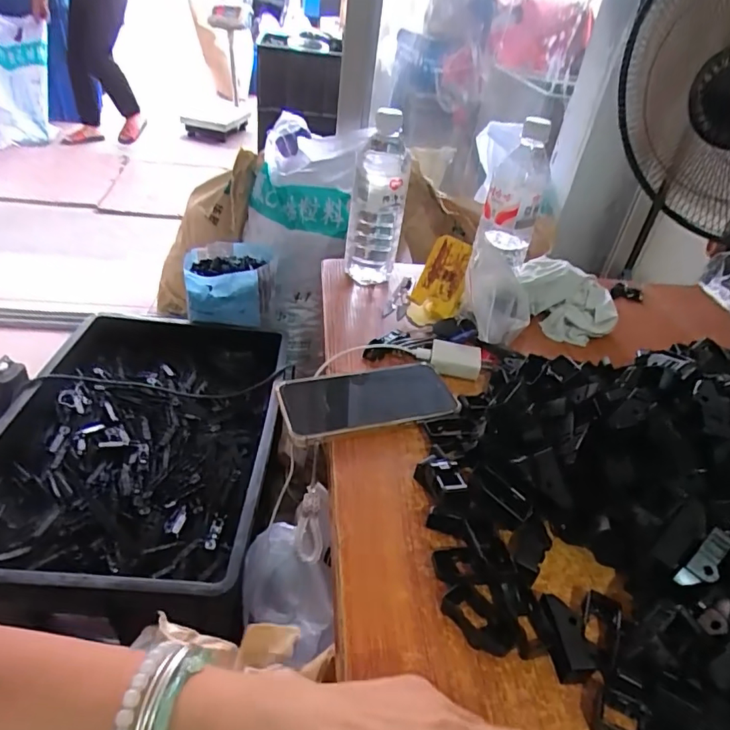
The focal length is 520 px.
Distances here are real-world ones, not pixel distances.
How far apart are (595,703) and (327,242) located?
1.03m

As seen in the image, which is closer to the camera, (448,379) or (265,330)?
(448,379)

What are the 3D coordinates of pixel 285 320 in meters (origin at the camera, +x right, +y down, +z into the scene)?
(-0.194, -0.109, 1.271)

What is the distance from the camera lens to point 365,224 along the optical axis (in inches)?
25.56

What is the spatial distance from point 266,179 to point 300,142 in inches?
5.11

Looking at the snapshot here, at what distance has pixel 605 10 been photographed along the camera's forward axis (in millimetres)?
1315

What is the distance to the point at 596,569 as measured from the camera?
1.278ft

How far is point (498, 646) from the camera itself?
324 millimetres

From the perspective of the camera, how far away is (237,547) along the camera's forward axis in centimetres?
68.6

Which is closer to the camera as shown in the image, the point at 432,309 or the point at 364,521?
the point at 364,521

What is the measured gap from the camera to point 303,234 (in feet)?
3.93

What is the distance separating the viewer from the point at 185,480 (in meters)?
0.82

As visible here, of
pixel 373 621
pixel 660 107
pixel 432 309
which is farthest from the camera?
pixel 660 107

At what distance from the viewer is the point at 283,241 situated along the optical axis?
1.23 m

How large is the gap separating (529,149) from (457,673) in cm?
52.1

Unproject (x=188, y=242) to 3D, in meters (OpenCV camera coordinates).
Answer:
(-0.486, -0.337, 1.446)

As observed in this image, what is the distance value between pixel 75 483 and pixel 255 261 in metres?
0.55

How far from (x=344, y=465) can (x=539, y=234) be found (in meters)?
0.82

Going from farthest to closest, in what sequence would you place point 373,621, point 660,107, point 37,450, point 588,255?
point 588,255
point 660,107
point 37,450
point 373,621

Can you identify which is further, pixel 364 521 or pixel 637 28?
pixel 637 28

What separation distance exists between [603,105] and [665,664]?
1.43m

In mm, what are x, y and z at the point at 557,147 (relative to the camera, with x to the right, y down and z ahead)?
(605, -682, 1646)

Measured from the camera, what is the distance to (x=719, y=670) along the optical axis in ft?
0.98
